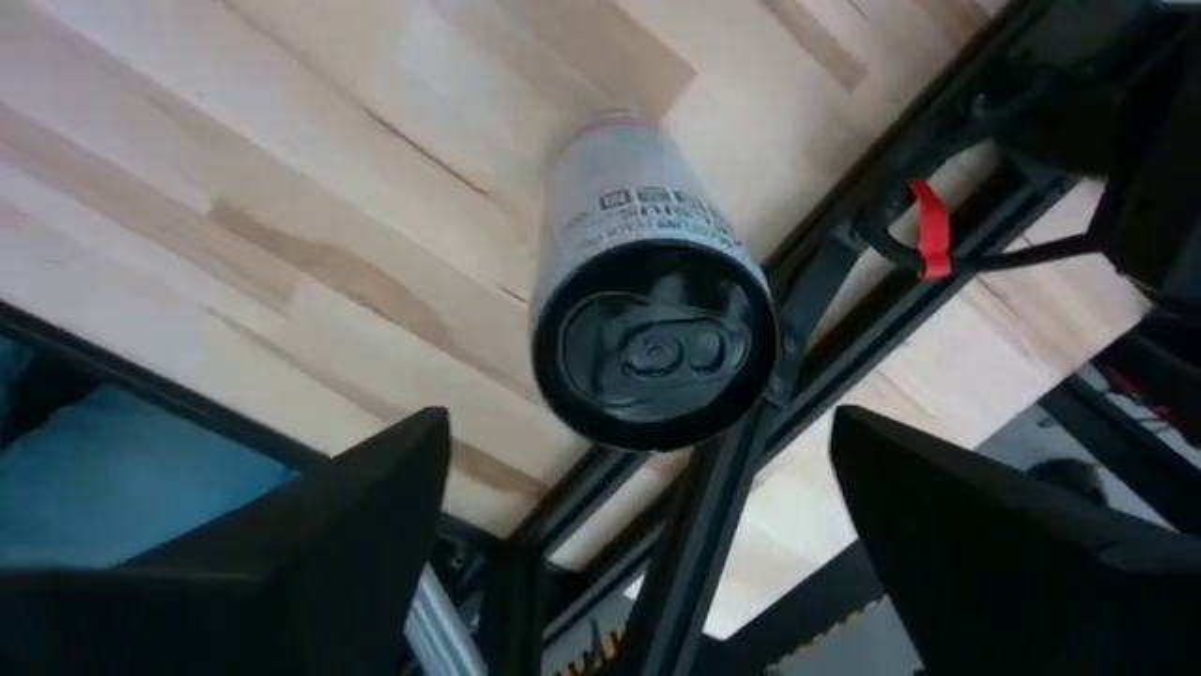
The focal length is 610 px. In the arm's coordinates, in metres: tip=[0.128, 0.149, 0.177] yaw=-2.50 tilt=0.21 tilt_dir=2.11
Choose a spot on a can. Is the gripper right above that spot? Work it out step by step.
Can: pixel (652, 310)
Going straight down, the gripper lands at: (648, 348)
Gap right in the picture ≈ 0.000 m
Gap up in the picture ≈ 0.009 m
Picture right, in the arm's axes = (cos(yaw), sin(yaw)) = (cos(-2.50), sin(-2.50)) = (-0.801, -0.598)
Picture up, in the arm's axes = (-sin(yaw), cos(yaw)) = (0.598, -0.801)
Move = gap right * picture right + gap up * picture up = 0.000 * (-0.801, -0.598) + 0.009 * (0.598, -0.801) = (0.005, -0.007) m
New position = tip + move = (0.128, 0.149) + (0.005, -0.007) = (0.133, 0.142) m
Length of the move = sqrt(0.005^2 + (-0.007)^2) = 0.009 m
Lined up (within 0.02 m)? 0.009 < 0.02, so yes
